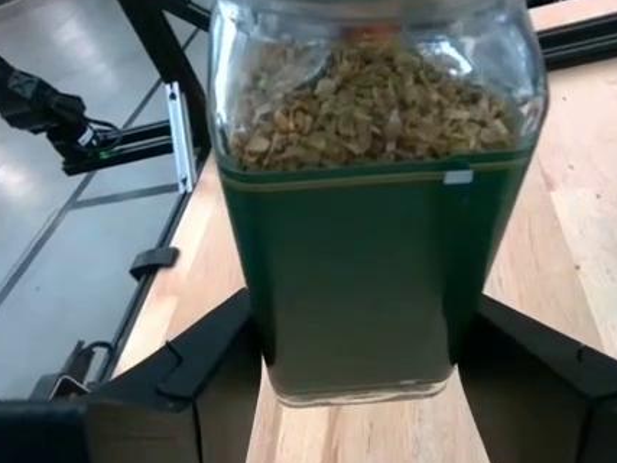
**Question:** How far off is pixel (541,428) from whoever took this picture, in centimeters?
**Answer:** 6.9 cm.

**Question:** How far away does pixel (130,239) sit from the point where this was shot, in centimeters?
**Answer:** 196.5 cm.

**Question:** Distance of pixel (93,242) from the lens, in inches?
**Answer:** 80.2 in.

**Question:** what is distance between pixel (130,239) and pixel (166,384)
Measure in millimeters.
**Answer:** 2038 mm.

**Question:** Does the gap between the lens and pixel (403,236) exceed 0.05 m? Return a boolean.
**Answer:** True

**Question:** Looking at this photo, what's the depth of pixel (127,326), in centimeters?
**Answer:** 49.5 cm.

